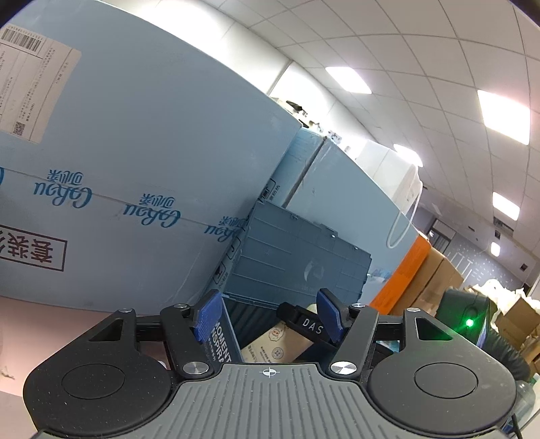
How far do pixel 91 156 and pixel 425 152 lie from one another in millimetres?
4836

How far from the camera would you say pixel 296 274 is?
0.276 meters

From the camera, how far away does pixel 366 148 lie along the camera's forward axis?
0.455 meters

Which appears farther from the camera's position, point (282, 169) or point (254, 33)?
point (254, 33)

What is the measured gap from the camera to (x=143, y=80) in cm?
14.1

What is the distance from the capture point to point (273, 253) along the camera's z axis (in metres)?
0.257

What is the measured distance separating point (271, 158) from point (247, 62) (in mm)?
3879

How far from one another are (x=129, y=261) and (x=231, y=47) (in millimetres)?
3925

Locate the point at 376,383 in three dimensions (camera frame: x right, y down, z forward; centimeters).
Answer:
(2.7, 3.8, 5.2)

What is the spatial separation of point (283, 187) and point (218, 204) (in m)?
0.069

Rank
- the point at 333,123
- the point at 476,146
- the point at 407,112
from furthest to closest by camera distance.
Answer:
the point at 333,123 > the point at 407,112 > the point at 476,146

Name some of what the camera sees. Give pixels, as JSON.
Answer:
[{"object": "printed carton", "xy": [278, 348]}]

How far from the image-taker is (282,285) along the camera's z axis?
0.269 meters

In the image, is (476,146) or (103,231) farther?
(476,146)

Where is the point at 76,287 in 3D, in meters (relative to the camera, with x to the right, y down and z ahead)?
(-0.194, 0.055, 0.193)

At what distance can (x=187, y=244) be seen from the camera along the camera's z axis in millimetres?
248

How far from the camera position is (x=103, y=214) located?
179mm

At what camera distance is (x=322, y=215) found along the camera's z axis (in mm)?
296
